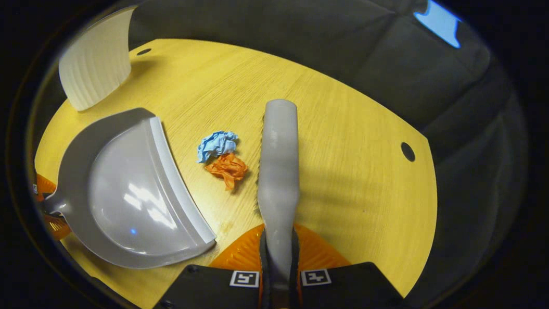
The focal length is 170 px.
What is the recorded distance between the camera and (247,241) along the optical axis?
0.325 ft

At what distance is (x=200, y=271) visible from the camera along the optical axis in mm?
58

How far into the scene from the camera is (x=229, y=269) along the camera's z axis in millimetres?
63

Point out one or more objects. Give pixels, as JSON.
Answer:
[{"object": "broom", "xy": [278, 168]}]

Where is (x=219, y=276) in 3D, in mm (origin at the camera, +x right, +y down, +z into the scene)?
(-26, 63, 57)

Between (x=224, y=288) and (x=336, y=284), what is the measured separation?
49mm

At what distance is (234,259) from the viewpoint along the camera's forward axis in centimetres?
7.9

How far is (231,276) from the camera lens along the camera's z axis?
5.8 centimetres

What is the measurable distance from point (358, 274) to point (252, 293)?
0.163 feet

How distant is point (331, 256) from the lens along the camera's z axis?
7.9 centimetres

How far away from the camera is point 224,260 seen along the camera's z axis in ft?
0.253

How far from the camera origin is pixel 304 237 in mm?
102

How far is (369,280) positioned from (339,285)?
15 millimetres

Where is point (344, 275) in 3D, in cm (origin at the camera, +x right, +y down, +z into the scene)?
(3.3, 6.2, 5.5)
